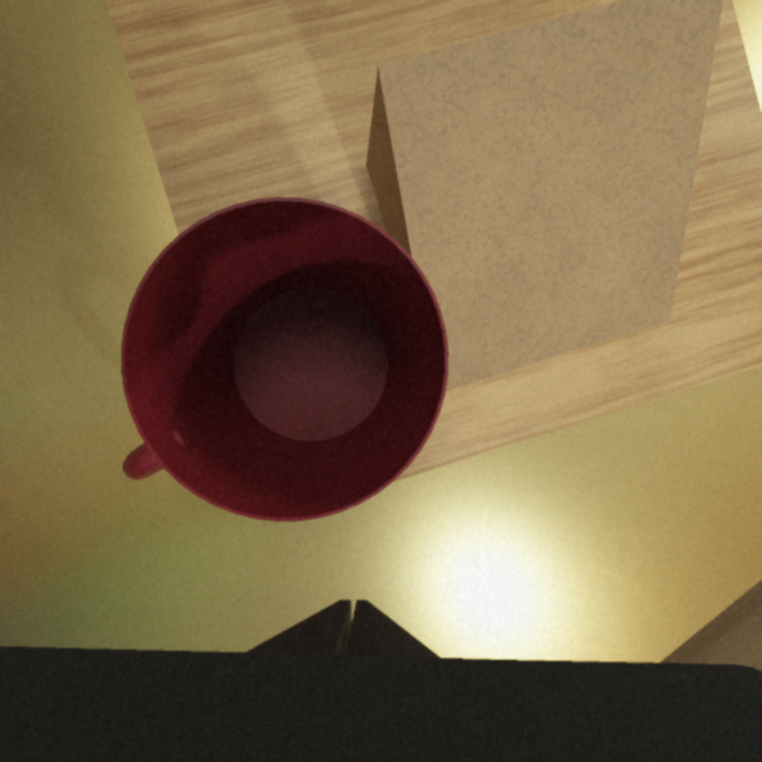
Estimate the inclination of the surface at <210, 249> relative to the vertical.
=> 2°
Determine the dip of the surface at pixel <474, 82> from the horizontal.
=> 35°
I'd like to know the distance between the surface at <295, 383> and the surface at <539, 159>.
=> 15.9 centimeters
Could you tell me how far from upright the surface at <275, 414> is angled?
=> 90°
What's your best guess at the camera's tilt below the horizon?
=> 85°
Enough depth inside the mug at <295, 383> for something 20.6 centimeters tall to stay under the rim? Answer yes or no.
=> no
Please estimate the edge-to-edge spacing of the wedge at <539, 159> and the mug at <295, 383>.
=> 1.6 centimeters
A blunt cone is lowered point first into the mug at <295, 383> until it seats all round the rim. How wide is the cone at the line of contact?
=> 9.5 centimeters
